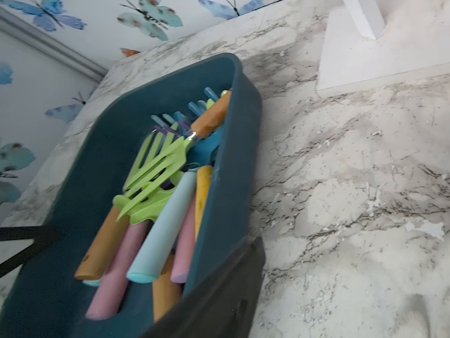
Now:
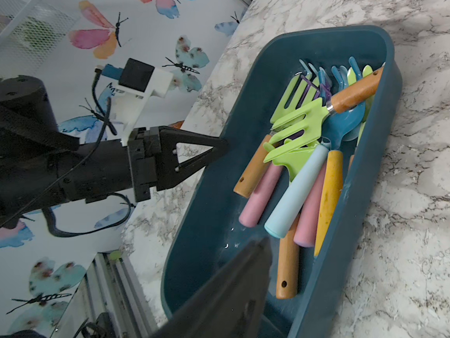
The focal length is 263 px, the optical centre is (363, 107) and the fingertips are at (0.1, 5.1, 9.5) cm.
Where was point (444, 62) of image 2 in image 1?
[309, 105]
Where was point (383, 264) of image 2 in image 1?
[265, 333]
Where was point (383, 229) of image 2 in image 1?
[263, 291]
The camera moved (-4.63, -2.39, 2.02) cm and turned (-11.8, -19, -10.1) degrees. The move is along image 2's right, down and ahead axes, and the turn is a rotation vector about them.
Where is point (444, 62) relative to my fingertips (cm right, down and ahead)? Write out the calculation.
Match in image 1: (309, 105)
Lens distortion: small
Without the rotation = (309, 105) rotated by (11.8, 19, 10.1) degrees = (403, 48)
Disparity in x = 403 - 444 = -41 px
Pixels from centre = 403 - 363 = 40 px
Depth = (focal length · move right - pixels from centre · move ahead) / disparity = (263 · (-4.63) - 40 · 2.02) / (-41) = (-1217.69 - 80.8) / (-41) = -1298.49 / (-41) = 31.7 cm
Right of the camera ≈ 9.8 cm
Down from the camera ≈ -5.1 cm
From the fingertips = (right, down, depth) - fingertips = (9.8, -5.1, 31.7) - (0.1, 5.1, 9.5) = (9.7, -10.2, 22.2) cm
Between the fingers? no
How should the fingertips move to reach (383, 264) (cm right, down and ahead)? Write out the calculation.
Match in image 1: (265, 333)
Lens distortion: small
Without the rotation = (265, 333) rotated by (11.8, 19, 10.1) degrees = (336, 231)
Disparity in x = 336 - 383 = -47 px
Pixels from centre = 336 - 363 = -27 px
Depth = (focal length · move right - pixels from centre · move ahead) / disparity = (263 · (-4.63) - (-27) · 2.02) / (-47) = (-1217.69 - (-54.54)) / (-47) = -1163.15 / (-47) = 24.7 cm
Right of the camera ≈ 1.9 cm
Down from the camera ≈ 13.8 cm
From the fingertips = (right, down, depth) - fingertips = (1.9, 13.8, 24.7) - (0.1, 5.1, 9.5) = (1.8, 8.7, 15.2) cm
Between the fingers? no
